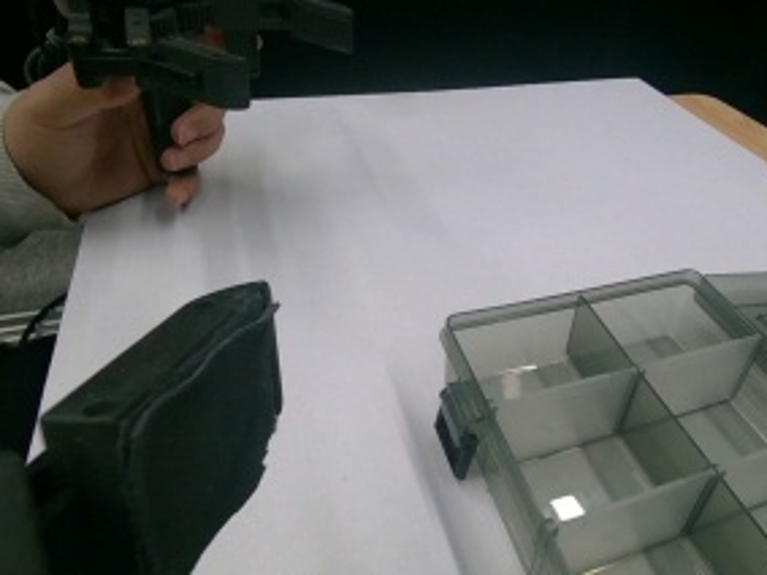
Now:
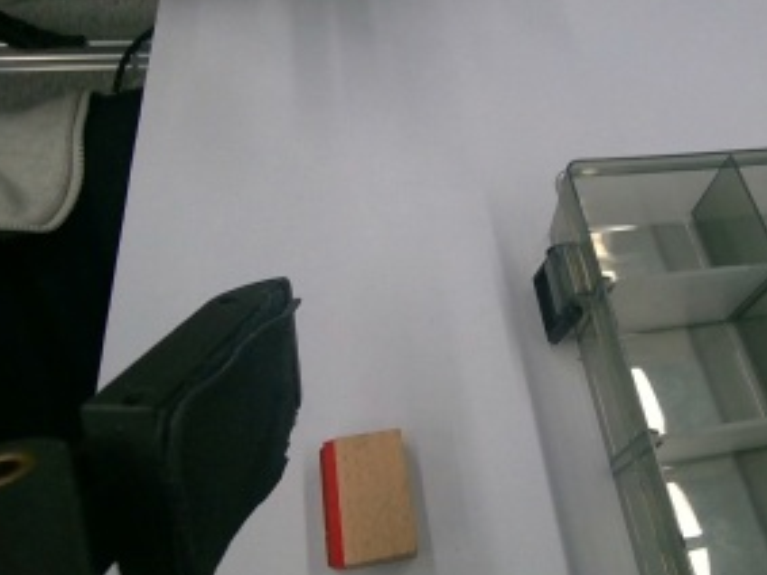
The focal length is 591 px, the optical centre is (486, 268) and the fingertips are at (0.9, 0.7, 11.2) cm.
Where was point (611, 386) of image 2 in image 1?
[510, 496]
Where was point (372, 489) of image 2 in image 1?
out of view
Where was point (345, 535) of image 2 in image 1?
out of view
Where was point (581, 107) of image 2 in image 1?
[460, 283]
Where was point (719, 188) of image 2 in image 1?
[581, 325]
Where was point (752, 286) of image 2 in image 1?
[619, 393]
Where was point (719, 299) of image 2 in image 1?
[598, 411]
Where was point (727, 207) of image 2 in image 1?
[593, 341]
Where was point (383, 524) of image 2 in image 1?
out of view
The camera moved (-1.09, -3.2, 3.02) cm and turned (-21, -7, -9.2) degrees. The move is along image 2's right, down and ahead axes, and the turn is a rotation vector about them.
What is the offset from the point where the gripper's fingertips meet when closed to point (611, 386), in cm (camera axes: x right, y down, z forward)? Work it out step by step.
In image 1: (510, 496)
Lens distortion: small
Corrected for the turn = (510, 496) rotated by (21, 7, 9.2) degrees = (561, 277)
Parallax in y = 277 - 386 = -109 px
Pixels from centre = 277 - 268 = 9 px
Depth = (focal length × move down - pixels from centre × move ahead) / parallax = (591 × (-3.2) - 9 × 3.02) / (-109) = (-1891.2 - 27.18) / (-109) = -1918.38 / (-109) = 17.6 cm
Right of the camera = (x - centre x) × depth / focal length = (611 - 486) × 17.6 / 591 = 3.7 cm
Down from the camera = (y - centre y) × depth / focal length = (386 - 268) × 17.6 / 591 = 3.5 cm
From the fingertips = (right, down, depth) - fingertips = (3.7, 3.5, 17.6) - (0.9, 0.7, 11.2) = (2.8, 2.8, 6.4) cm
Between the fingers? no
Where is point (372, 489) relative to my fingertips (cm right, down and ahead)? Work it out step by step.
In image 1: out of view, so can't triangulate
Estimated depth ≈ 17.0 cm
Right of the camera = (x - centre x) × depth / focal length = (372 - 486) × 17.0 / 591 = -3.3 cm
Down from the camera = (y - centre y) × depth / focal length = (489 - 268) × 17.0 / 591 = 6.4 cm
From the fingertips = (right, down, depth) - fingertips = (-3.3, 6.4, 17.0) - (0.9, 0.7, 11.2) = (-4.2, 5.7, 5.8) cm
Between the fingers? no
